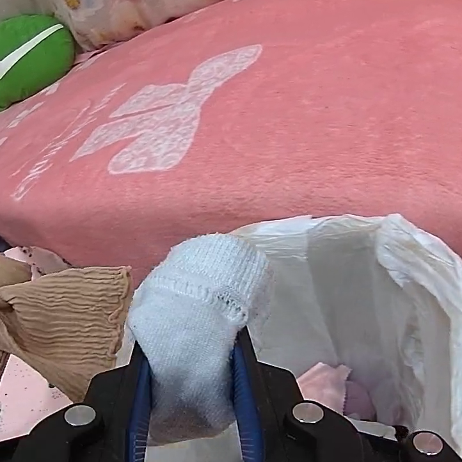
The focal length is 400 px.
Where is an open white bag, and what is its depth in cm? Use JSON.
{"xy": [414, 301], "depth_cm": 23.1}
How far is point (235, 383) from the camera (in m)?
0.100
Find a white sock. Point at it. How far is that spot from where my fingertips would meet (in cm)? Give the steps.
Where the fingertips would meet: pixel (195, 355), depth ≈ 12.9 cm
White sock: pixel (196, 320), depth ≈ 10.5 cm
Ahead = object depth − fingertip depth = 10.5 − 12.9 = -2.4 cm
Right of the fingertips ≈ 0.0 cm
Down from the fingertips ≈ -1.6 cm
Distance = √(ahead² + right² + down²) = √((-2.4)² + 0.0² + (-1.6)²) = 2.9 cm
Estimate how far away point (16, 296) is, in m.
0.139
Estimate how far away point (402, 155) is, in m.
0.251
